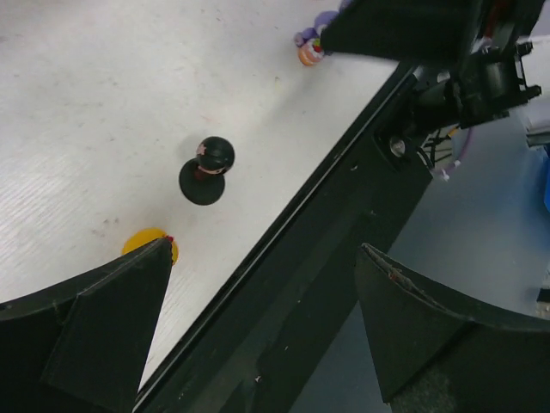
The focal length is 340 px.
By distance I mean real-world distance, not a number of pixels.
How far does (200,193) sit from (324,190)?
6.09 inches

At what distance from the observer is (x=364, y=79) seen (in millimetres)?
454

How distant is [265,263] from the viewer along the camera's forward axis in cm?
36.1

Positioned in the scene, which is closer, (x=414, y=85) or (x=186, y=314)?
(x=186, y=314)

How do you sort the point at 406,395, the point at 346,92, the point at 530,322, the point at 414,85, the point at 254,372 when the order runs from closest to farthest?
the point at 530,322, the point at 406,395, the point at 254,372, the point at 346,92, the point at 414,85

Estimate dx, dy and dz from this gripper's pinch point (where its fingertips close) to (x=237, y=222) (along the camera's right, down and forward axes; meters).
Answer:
(-0.031, -0.005, 0.198)

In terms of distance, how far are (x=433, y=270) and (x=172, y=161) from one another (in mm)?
403

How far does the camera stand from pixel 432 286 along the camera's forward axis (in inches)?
3.67

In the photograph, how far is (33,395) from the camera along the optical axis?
69 millimetres

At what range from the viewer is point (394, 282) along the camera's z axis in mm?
100

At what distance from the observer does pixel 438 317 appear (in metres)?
0.073

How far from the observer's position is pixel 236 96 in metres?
0.355

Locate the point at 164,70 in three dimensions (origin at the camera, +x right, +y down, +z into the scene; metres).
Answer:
(-0.103, -0.133, 0.318)

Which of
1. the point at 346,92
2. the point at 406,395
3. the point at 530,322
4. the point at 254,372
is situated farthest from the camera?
the point at 346,92

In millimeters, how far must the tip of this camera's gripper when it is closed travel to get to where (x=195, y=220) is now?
189

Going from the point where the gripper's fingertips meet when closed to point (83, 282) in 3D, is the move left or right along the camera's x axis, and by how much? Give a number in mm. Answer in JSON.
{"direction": "left", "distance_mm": 48}

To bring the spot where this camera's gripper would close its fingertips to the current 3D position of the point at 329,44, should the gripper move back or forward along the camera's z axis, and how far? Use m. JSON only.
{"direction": "forward", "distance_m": 0.037}

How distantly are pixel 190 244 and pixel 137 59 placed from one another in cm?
17.7

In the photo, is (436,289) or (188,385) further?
(188,385)

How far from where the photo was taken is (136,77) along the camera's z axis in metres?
0.305

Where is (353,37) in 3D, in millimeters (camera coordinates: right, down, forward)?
(43, -92, 178)

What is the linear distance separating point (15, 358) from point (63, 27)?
0.309 m

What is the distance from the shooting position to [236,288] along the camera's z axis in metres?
0.343

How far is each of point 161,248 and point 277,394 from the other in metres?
0.286

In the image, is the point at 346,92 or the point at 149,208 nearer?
the point at 149,208

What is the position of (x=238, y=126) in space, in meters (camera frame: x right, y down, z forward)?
(-0.036, -0.088, 0.354)

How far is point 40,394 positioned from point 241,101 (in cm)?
32.6
